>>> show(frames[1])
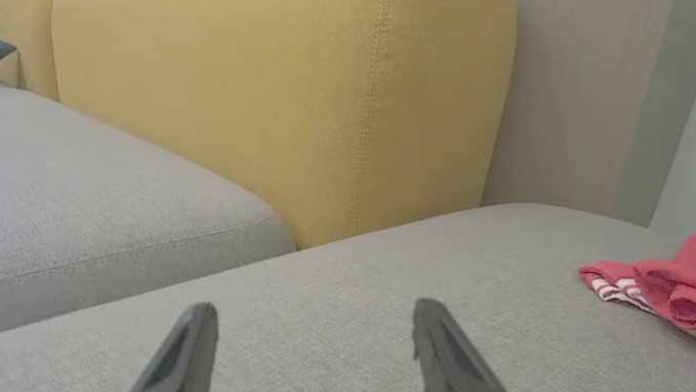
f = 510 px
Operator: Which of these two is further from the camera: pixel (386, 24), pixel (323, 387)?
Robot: Pixel (386, 24).
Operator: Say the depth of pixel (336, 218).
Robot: Approximately 64.1 cm.
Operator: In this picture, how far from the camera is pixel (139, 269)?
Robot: Approximately 46.8 cm.
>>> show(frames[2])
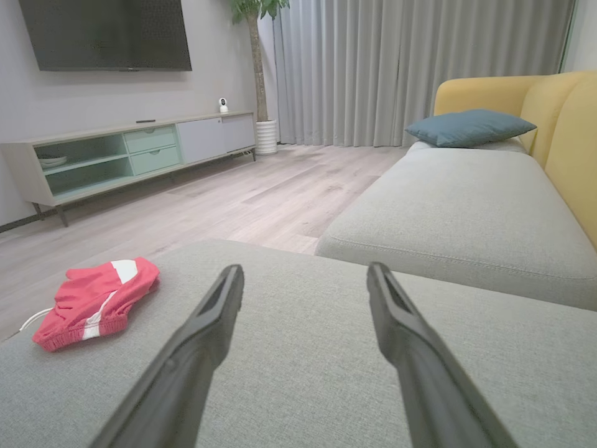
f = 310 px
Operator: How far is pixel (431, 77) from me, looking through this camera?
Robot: Approximately 330.1 cm.
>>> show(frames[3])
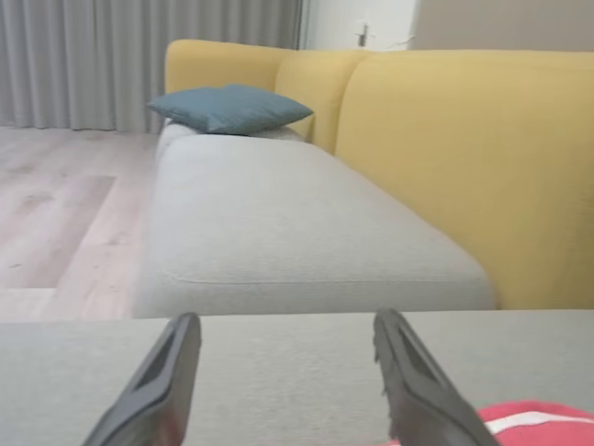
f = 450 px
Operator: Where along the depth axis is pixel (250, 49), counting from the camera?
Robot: Approximately 283.0 cm.
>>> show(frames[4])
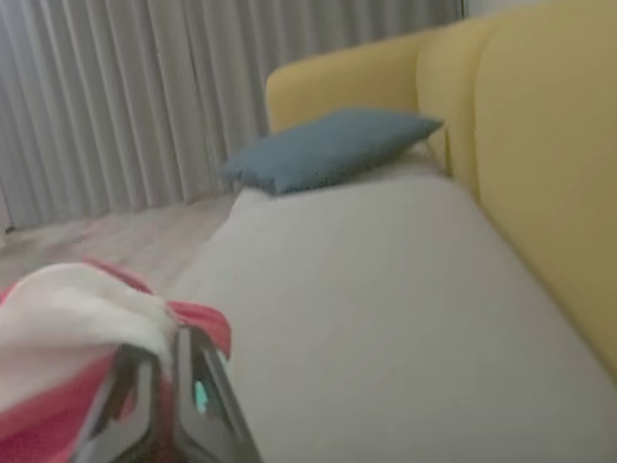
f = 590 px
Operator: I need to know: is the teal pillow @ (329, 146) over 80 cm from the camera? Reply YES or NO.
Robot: YES.
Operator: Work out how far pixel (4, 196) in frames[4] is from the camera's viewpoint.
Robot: Approximately 388.9 cm.
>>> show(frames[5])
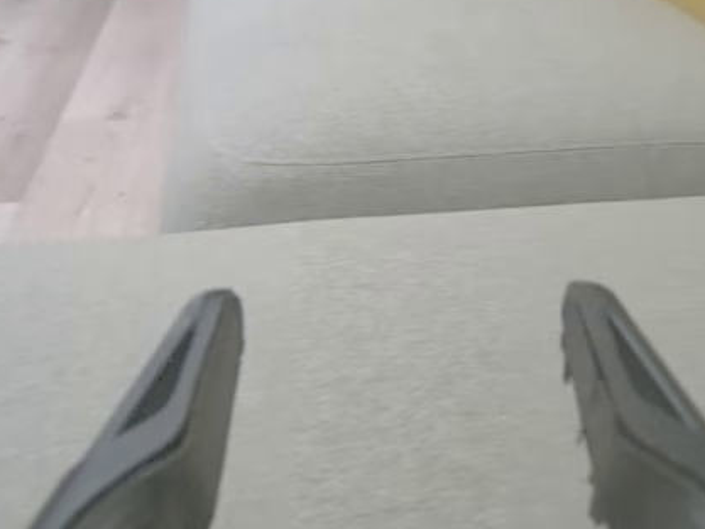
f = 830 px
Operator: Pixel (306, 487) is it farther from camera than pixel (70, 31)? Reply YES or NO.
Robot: NO.
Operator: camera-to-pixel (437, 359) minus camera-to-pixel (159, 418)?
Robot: Approximately 23.5 cm.
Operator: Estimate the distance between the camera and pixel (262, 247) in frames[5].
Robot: Approximately 41.5 cm.
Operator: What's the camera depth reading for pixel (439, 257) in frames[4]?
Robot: Approximately 90.6 cm.
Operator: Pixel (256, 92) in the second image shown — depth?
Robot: Approximately 358.9 cm.
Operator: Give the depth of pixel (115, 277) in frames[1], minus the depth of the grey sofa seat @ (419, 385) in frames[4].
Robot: -11.1 cm.
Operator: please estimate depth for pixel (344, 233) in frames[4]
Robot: Approximately 109.4 cm.
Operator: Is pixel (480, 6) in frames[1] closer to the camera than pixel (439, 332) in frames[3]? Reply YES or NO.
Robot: NO.
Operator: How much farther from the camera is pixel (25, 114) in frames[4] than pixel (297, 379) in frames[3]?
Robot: 338.7 cm.
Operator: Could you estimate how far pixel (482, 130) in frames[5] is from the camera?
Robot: Approximately 60.8 cm.
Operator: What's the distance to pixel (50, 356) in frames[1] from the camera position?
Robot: Approximately 24.1 cm.
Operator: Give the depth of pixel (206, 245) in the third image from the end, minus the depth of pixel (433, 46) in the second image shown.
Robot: -254.0 cm.
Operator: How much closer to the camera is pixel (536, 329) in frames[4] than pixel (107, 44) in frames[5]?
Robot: 123.6 cm.
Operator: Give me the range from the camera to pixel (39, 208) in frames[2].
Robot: Approximately 198.7 cm.
